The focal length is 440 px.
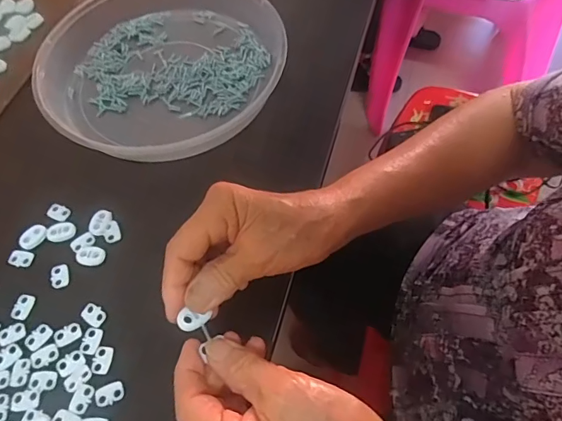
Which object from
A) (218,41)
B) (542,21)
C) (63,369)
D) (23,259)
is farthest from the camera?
(542,21)

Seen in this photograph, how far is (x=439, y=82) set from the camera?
1480 mm

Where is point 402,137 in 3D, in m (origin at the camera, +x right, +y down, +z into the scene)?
(0.203, -0.124, 0.739)

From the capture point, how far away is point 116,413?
296mm

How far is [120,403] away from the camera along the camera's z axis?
298mm

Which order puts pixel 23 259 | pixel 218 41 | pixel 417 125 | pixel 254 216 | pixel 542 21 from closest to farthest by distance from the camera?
1. pixel 254 216
2. pixel 23 259
3. pixel 218 41
4. pixel 417 125
5. pixel 542 21

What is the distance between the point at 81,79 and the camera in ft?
1.502

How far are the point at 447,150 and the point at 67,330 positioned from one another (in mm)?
307

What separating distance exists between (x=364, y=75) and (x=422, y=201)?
1.194m

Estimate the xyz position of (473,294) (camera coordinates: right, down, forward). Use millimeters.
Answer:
(150, 65, 341)

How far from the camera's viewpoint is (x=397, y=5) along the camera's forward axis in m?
1.079

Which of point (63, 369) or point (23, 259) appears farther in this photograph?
point (23, 259)

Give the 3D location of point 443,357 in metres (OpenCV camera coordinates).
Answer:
(0.126, 0.113, 0.339)

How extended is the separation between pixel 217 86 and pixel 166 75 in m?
0.057

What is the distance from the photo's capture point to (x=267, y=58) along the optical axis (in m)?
0.451

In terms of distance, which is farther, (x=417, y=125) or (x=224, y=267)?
(x=417, y=125)

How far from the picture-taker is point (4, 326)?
329mm

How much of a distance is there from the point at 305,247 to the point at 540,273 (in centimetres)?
14.3

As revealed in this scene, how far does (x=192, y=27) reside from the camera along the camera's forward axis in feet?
1.608

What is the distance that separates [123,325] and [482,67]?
4.718ft

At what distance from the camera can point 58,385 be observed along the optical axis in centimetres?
30.5

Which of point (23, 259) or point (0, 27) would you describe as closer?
point (23, 259)

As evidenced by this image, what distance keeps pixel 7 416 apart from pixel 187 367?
146 millimetres
